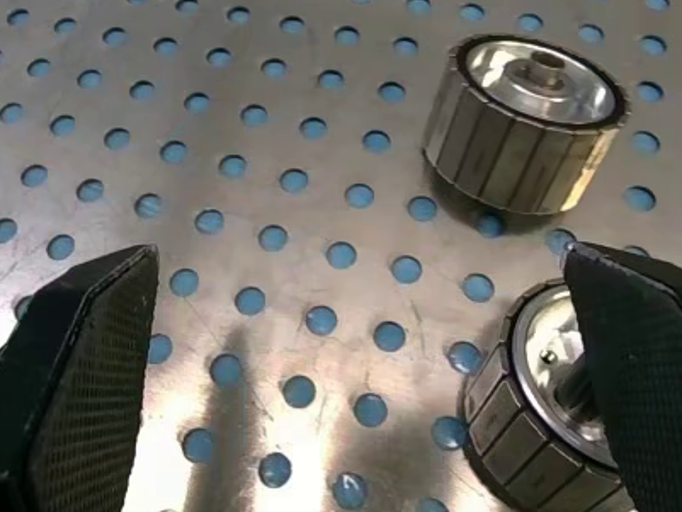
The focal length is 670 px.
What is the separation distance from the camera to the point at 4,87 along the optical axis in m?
0.17

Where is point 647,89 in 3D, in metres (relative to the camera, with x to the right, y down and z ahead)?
(0.081, -0.045, 0.182)

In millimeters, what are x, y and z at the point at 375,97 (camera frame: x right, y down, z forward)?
(9, -42, 177)

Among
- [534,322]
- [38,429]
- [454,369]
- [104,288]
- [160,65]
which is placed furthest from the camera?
[160,65]

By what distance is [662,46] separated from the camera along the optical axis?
7.41 inches

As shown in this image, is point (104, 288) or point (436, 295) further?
point (436, 295)

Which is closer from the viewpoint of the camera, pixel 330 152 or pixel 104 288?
pixel 104 288

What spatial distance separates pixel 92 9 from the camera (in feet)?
0.61

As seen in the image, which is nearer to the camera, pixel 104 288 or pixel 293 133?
pixel 104 288

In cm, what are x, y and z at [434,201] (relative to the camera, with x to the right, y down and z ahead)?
(2.2, -1.3, 16.5)

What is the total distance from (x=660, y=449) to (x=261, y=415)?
8.2 centimetres

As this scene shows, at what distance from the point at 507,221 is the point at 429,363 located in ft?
0.13

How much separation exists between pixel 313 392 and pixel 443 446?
1.12 inches

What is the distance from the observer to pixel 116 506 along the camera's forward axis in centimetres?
8.0

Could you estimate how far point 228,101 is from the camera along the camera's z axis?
0.17 metres

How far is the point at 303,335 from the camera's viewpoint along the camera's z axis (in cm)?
15.0

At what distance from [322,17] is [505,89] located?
7.0 centimetres

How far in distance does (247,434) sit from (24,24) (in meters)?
0.13

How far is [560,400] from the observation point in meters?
0.12

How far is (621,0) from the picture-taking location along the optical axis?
0.19m

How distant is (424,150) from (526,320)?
0.06 metres

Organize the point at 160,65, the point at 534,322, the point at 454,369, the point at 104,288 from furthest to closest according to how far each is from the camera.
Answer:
the point at 160,65, the point at 454,369, the point at 534,322, the point at 104,288

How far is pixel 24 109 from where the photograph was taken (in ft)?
0.56
